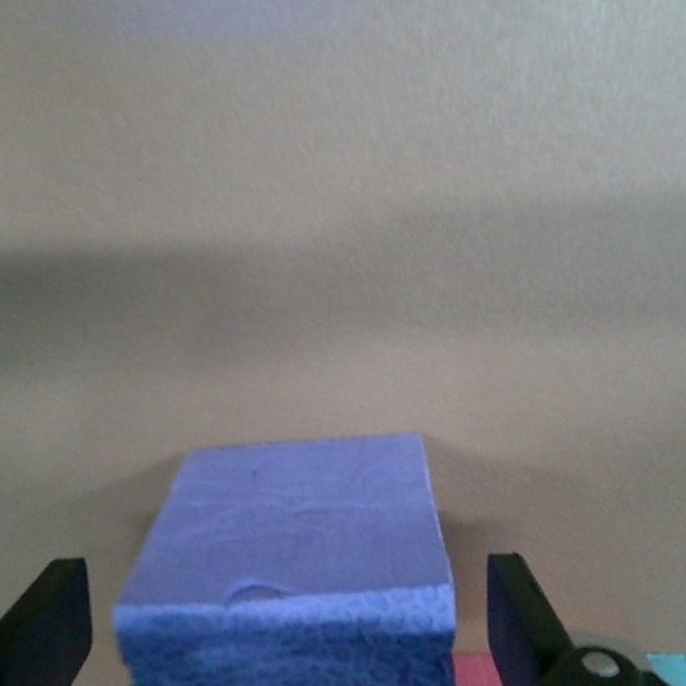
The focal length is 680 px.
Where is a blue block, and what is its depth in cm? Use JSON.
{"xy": [287, 604], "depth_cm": 11.1}
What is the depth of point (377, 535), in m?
0.126
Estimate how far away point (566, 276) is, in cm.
15.8
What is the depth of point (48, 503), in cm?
17.6
